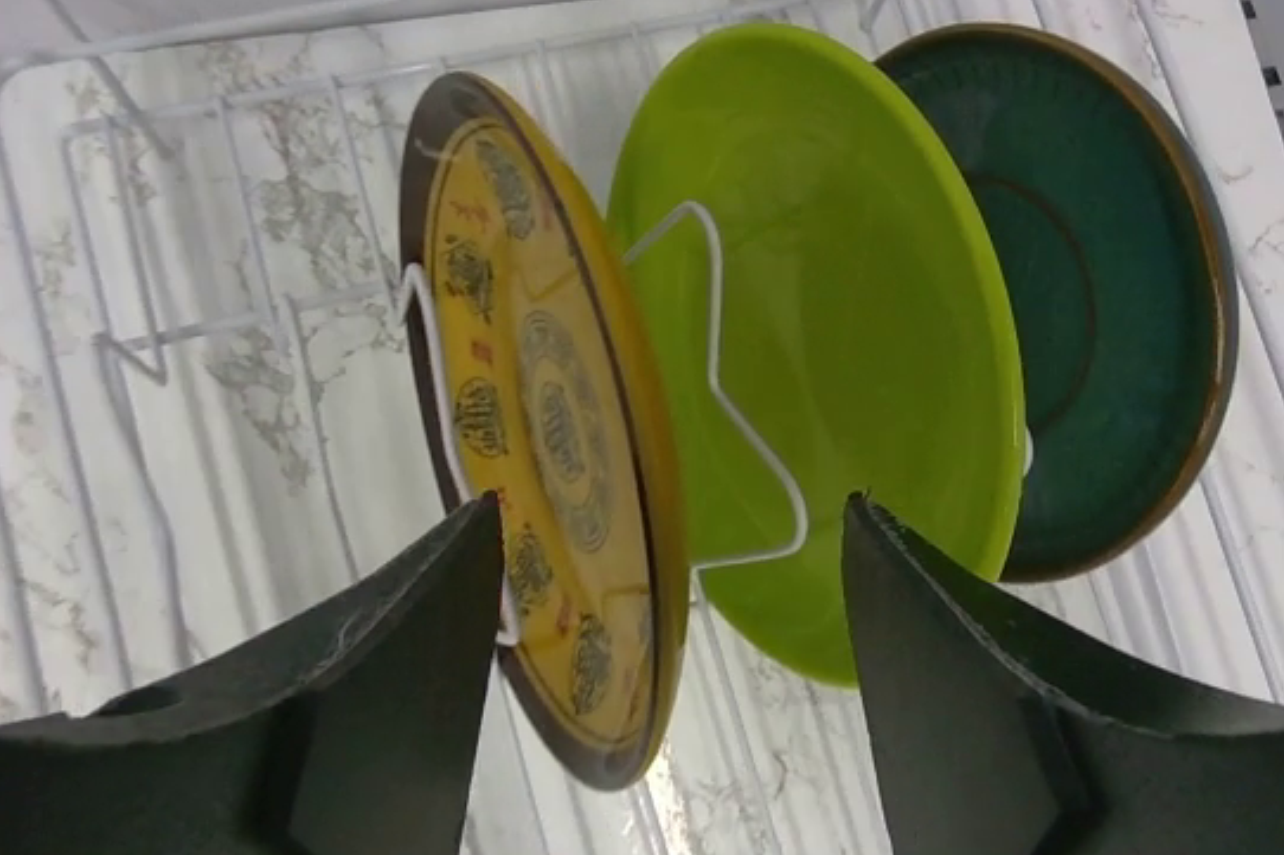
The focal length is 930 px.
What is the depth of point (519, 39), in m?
0.297
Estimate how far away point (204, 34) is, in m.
0.269
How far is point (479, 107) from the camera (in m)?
0.170
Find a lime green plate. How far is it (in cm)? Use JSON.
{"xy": [842, 346], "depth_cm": 18.8}
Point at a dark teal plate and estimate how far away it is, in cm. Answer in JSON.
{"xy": [1088, 287], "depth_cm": 20.8}
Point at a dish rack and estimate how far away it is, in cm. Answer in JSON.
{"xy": [167, 335], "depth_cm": 26.4}
